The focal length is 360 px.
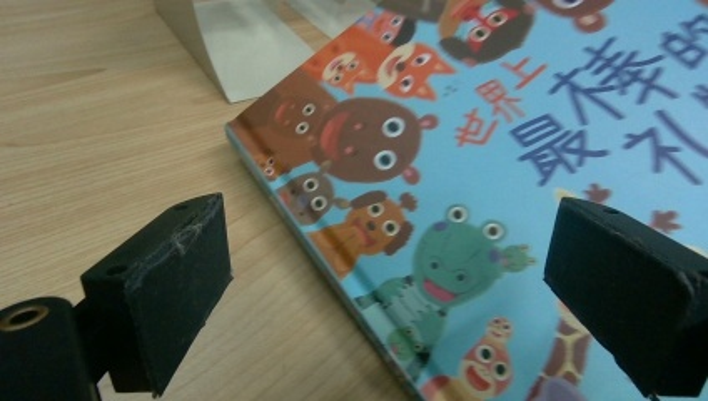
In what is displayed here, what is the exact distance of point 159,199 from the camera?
0.172m

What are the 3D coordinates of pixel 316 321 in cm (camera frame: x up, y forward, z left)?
(-4.9, 14.8, 1.5)

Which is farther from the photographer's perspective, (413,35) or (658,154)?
(413,35)

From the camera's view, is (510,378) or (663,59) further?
(663,59)

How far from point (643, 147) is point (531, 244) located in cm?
5.6

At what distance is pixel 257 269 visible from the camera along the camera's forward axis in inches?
6.23

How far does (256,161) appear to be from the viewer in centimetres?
17.1

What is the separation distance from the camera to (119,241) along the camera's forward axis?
155mm

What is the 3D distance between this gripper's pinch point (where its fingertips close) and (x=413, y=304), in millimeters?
40

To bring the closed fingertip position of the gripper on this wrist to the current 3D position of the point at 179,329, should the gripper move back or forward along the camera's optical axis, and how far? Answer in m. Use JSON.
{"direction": "back", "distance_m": 0.042}

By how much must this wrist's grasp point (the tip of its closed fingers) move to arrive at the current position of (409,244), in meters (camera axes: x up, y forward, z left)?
(-0.010, 0.029, -0.012)

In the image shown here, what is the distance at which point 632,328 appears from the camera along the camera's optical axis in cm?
6.7

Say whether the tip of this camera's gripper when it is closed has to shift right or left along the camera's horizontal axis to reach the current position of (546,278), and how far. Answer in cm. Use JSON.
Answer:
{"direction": "right", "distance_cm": 4.1}

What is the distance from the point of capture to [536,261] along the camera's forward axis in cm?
12.9

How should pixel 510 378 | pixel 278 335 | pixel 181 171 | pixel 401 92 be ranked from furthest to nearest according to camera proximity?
pixel 181 171 > pixel 401 92 > pixel 278 335 > pixel 510 378

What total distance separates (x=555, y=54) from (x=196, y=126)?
0.186m

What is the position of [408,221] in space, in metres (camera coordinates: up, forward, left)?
(-0.008, 0.145, -0.022)

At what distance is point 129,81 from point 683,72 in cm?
28.1

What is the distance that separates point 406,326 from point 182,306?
8.5 centimetres

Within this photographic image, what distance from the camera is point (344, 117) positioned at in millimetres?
167

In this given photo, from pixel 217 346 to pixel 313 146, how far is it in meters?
0.092

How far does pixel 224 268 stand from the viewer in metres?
0.091

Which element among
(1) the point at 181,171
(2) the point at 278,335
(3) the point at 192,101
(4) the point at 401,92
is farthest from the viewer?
(3) the point at 192,101

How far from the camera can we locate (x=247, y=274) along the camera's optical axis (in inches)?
6.14

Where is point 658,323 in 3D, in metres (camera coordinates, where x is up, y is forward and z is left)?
(-0.021, 0.062, -0.053)

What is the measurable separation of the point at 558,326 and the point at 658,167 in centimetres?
7.2

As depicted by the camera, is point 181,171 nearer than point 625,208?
No
